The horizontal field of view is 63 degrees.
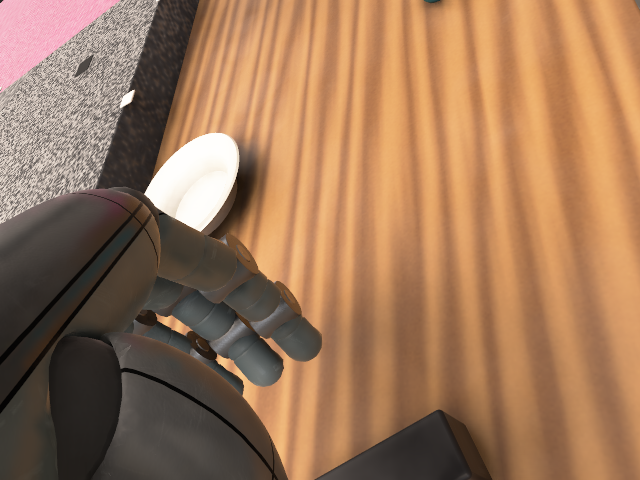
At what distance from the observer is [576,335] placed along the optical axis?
0.219m

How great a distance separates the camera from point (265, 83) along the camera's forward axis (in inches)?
18.36

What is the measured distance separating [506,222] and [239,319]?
0.142 metres

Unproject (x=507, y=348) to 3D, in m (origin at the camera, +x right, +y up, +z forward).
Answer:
(0.083, -0.048, 0.233)

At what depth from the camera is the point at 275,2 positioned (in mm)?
533

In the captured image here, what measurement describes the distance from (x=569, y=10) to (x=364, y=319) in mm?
216

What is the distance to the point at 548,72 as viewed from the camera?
0.293 metres

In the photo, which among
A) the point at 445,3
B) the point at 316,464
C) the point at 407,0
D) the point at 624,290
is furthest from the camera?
the point at 407,0

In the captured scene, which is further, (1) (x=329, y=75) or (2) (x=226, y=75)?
(2) (x=226, y=75)

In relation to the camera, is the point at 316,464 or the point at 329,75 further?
the point at 329,75

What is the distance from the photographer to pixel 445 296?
0.861ft

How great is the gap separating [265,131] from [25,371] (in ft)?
1.221

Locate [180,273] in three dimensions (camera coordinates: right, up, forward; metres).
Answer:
(-0.043, -0.010, 0.162)

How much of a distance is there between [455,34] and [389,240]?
15.7cm

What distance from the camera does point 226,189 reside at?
0.381 meters

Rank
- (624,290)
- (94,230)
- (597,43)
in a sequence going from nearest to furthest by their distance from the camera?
(94,230)
(624,290)
(597,43)

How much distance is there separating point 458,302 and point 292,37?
0.323m

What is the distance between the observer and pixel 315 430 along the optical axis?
268mm

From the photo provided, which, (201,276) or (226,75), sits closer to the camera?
(201,276)

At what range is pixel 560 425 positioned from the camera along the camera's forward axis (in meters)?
0.206

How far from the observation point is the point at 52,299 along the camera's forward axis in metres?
0.086

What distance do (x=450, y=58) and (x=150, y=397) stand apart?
1.047 ft

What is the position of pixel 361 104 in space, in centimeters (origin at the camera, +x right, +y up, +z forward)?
(3.0, 9.7, 37.4)
